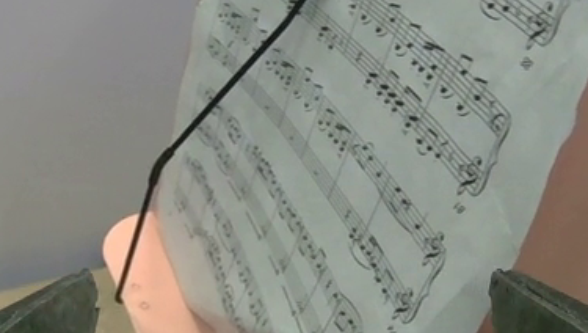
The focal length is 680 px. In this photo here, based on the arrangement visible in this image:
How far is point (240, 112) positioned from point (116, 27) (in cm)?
50.8

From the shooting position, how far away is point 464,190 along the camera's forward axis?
0.177 meters

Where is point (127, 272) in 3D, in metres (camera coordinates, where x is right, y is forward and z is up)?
(-0.079, 0.329, -0.050)

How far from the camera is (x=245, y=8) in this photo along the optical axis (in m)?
0.282

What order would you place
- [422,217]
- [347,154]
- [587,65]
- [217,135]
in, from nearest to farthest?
[587,65] < [422,217] < [347,154] < [217,135]

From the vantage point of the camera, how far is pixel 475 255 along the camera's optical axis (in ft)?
0.564

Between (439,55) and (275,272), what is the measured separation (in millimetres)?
117

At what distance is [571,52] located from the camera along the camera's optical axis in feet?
0.469

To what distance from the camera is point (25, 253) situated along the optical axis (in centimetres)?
87.7

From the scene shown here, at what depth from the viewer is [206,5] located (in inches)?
12.19

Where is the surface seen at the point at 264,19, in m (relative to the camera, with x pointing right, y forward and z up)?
(-0.012, 0.271, 0.059)

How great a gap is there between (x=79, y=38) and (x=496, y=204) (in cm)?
65.2

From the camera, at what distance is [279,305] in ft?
0.854

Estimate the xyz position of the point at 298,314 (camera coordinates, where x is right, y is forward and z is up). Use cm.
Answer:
(0.2, 24.9, -5.3)

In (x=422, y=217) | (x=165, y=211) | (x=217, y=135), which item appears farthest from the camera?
(x=165, y=211)

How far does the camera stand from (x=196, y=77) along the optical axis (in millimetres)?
323

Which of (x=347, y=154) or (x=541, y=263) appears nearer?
(x=541, y=263)

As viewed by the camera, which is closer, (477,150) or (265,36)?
(477,150)

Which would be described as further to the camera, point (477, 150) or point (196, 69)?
point (196, 69)

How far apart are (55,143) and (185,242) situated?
1.675ft

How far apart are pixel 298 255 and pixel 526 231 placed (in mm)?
110

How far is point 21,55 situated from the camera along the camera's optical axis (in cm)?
71.4

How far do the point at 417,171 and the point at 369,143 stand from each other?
0.085 ft
